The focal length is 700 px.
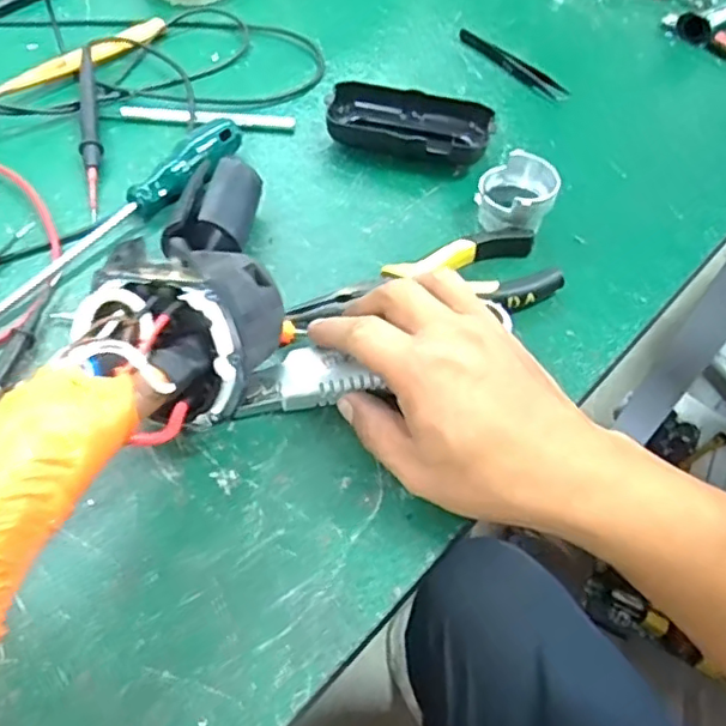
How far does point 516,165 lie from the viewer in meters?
0.433

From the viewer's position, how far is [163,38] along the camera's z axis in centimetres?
54.1

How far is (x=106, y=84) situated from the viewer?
49.8cm

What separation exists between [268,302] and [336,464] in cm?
8.2

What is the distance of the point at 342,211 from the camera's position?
0.440 m

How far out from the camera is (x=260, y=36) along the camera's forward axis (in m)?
0.558

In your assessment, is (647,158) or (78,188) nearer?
(78,188)

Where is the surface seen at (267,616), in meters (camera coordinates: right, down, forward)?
(-0.039, 0.103, 0.287)

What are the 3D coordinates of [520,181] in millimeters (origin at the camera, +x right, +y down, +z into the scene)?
(98, -113, 438)

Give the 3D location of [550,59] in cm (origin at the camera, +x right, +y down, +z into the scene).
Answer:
(15.2, -24.7, 57.1)

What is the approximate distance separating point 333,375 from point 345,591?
10.1 cm

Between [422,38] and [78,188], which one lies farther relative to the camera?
[422,38]

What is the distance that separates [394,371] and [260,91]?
30.9 centimetres

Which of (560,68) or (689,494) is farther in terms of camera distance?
(560,68)

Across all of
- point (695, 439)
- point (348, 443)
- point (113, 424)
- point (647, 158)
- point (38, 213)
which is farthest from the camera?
point (695, 439)

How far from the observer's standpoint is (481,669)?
20.73 inches

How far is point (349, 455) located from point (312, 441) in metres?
0.019

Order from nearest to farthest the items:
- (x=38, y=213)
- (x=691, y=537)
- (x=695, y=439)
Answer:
(x=691, y=537), (x=38, y=213), (x=695, y=439)

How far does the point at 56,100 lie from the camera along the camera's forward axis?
480 mm

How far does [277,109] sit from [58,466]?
13.76 inches

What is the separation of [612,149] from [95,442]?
0.413m

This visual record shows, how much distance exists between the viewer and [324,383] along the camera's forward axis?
0.337 m

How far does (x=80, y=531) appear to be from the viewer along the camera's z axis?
0.992 feet
